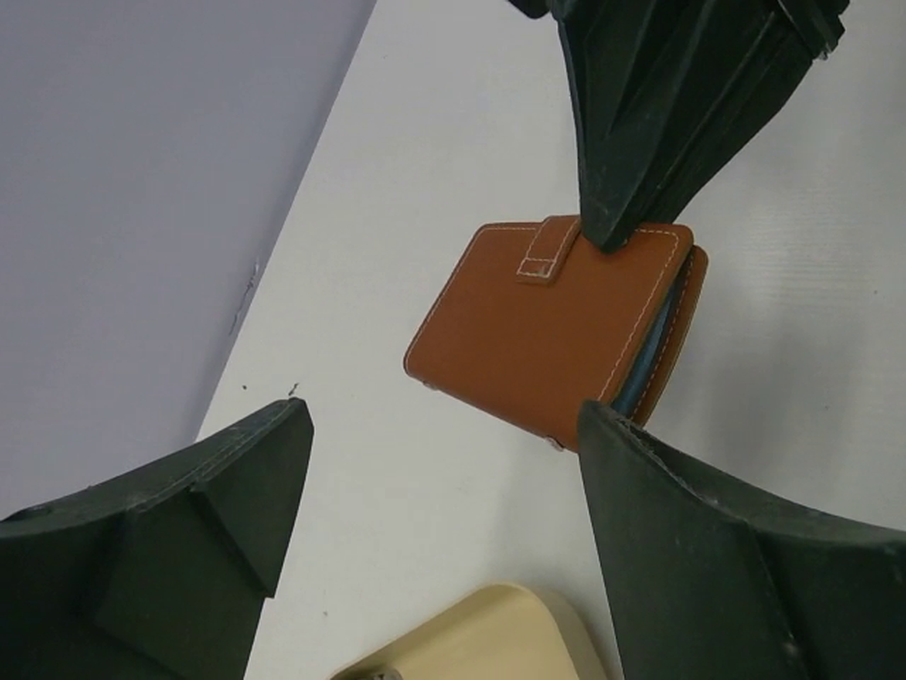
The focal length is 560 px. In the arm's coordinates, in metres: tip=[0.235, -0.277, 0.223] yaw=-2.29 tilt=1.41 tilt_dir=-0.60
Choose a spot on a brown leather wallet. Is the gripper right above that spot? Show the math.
Brown leather wallet: at (542, 325)
Going straight down, the gripper lands at: (677, 522)
Gap right in the image ≈ 0.014 m, after correcting for the viewing angle (in raw pixels, the point is left of the landing spot)
Gap up in the image ≈ 0.037 m
Image right, in the arm's axes = (cos(yaw), sin(yaw)) = (cos(-2.29), sin(-2.29)) = (-0.659, -0.752)
Image up, in the arm's axes = (-sin(yaw), cos(yaw)) = (0.752, -0.659)
Move = gap right * image right + gap up * image up = 0.014 * (-0.659, -0.752) + 0.037 * (0.752, -0.659) = (0.019, -0.035) m
New position = tip + move = (0.235, -0.277) + (0.019, -0.035) = (0.254, -0.312) m
Length of the move = sqrt(0.019^2 + (-0.035)^2) = 0.040 m
Lined up (within 0.02 m)? 0.040 >= 0.02, so no
